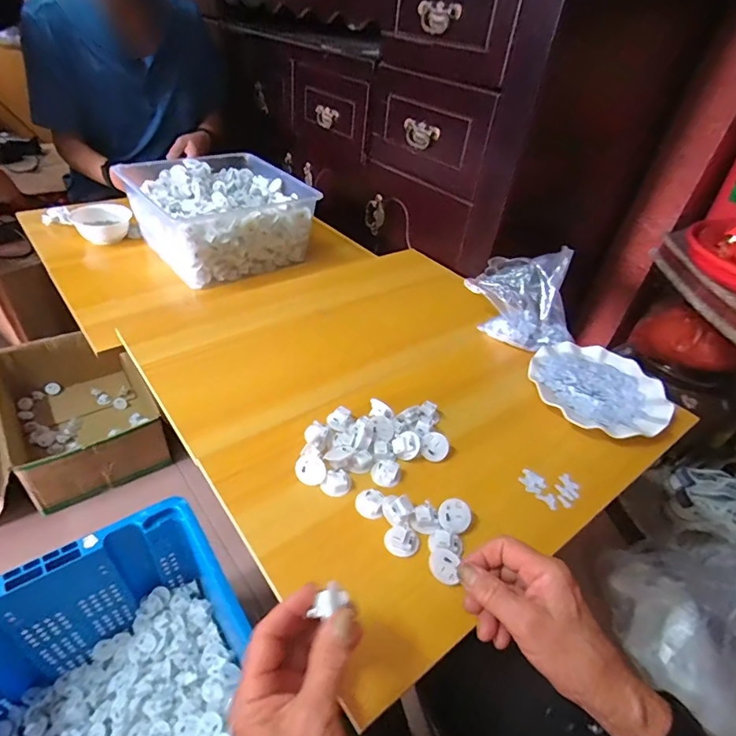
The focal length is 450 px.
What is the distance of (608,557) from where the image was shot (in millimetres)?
1007

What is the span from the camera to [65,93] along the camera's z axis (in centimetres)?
113.9

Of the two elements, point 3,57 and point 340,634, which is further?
point 3,57

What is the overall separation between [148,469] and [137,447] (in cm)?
7.4

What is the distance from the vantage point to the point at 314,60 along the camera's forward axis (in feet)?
3.56

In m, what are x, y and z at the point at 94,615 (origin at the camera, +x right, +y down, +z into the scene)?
(-0.442, 0.400, 0.713)

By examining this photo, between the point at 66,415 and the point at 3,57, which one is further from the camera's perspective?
the point at 3,57

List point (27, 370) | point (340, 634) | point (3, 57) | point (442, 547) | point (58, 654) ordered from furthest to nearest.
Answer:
point (3, 57) → point (27, 370) → point (58, 654) → point (442, 547) → point (340, 634)

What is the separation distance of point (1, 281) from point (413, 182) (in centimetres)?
109.8

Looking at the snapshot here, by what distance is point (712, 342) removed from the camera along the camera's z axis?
97.3cm

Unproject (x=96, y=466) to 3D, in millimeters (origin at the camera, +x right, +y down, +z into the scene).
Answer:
(-617, 225, 1011)

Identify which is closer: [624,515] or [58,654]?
[58,654]

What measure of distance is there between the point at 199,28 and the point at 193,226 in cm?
85.1

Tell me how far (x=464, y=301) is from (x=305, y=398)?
0.40 meters

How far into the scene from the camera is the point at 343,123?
1099 millimetres

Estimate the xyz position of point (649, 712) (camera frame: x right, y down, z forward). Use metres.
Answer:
(0.179, 0.220, 0.285)

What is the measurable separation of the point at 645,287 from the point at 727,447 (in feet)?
1.58

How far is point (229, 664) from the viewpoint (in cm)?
67.8

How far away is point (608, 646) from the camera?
302 mm

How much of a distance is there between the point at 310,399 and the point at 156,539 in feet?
1.23

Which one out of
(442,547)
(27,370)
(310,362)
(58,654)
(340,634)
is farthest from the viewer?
(27,370)

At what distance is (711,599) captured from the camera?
860 millimetres

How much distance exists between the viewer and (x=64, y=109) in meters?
1.17
